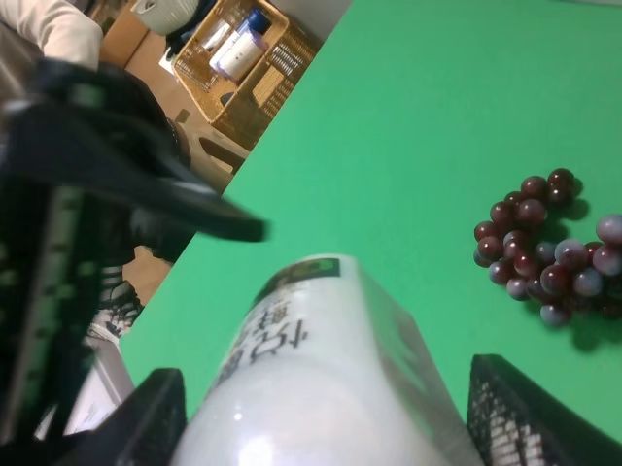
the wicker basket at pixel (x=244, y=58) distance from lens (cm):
151.4
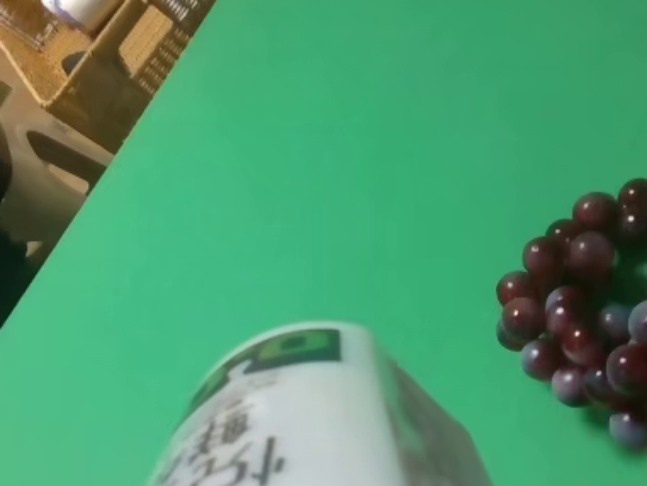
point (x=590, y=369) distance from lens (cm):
41.1
